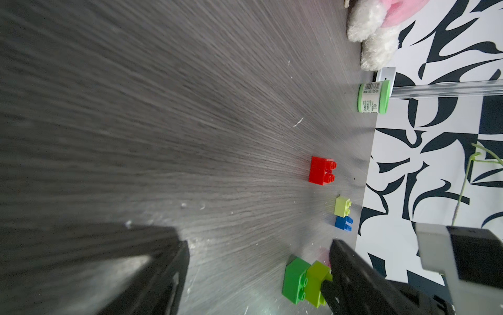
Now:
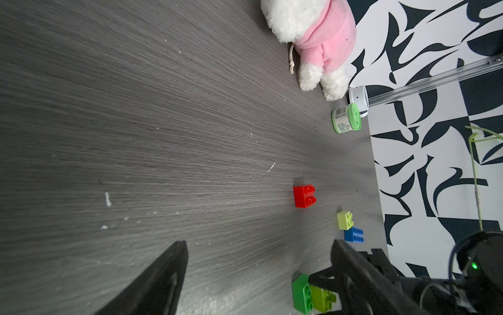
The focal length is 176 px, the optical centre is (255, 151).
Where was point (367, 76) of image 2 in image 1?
[399, 59]
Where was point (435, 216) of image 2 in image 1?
[410, 219]
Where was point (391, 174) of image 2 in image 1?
[381, 171]
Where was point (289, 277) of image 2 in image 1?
[285, 260]
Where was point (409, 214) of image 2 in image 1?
[385, 212]
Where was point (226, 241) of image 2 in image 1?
[226, 208]
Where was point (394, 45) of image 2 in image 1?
[447, 28]
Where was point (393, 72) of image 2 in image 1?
[427, 63]
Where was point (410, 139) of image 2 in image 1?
[412, 142]
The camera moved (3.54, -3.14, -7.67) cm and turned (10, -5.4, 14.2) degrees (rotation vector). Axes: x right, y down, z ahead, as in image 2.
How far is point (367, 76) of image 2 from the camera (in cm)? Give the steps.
Match in image 1: (399, 59)
Lens distortion: small, but non-square pixels can throw off triangulation
Depth ≈ 66.9 cm
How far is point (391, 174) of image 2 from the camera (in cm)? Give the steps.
Match in image 1: (381, 171)
Lens distortion: small
Without the rotation = (381, 171) rotated by (-10, 5.4, -14.2) degrees = (416, 168)
Disparity in x = 416 - 391 = 25 px
Pixels from centre = 416 - 255 = 161 px
Depth = (focal length · move right - pixels from centre · move ahead) / disparity = (176 · 3.54 - 161 · (-7.67)) / 25 = (623.04 - (-1234.87)) / 25 = 1857.91 / 25 = 74.3 cm
